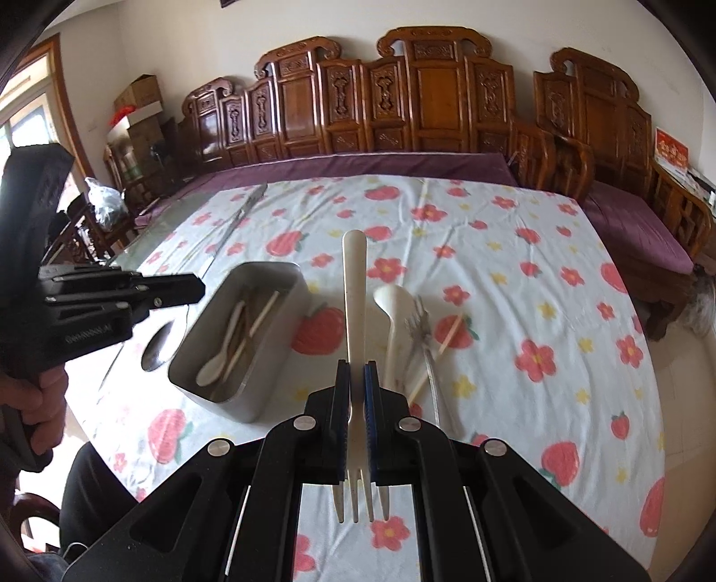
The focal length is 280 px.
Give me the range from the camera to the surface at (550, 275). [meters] 0.346
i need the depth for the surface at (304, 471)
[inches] 2.6
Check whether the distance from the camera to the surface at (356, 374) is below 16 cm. yes
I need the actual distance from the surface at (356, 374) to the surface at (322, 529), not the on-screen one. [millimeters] 190
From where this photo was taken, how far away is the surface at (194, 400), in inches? 10.3
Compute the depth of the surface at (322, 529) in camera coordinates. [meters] 0.184
